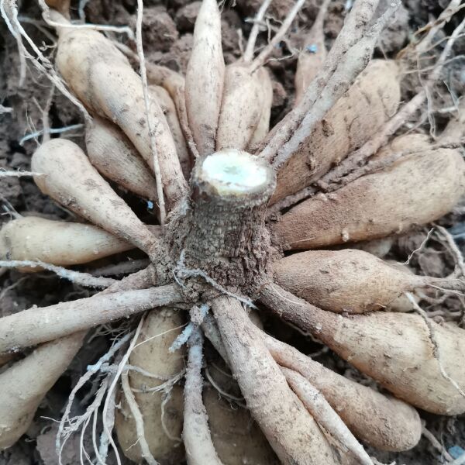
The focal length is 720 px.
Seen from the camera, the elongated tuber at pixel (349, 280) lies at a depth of 36.9 centimeters.
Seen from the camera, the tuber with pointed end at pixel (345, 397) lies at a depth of 36.0 centimeters.
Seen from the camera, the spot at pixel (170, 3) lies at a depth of 48.6 centimeters.
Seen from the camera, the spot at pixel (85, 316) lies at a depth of 36.1 centimeters.
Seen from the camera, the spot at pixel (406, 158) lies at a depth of 40.6 centimeters.
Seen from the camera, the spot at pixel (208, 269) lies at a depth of 35.8 centimeters.
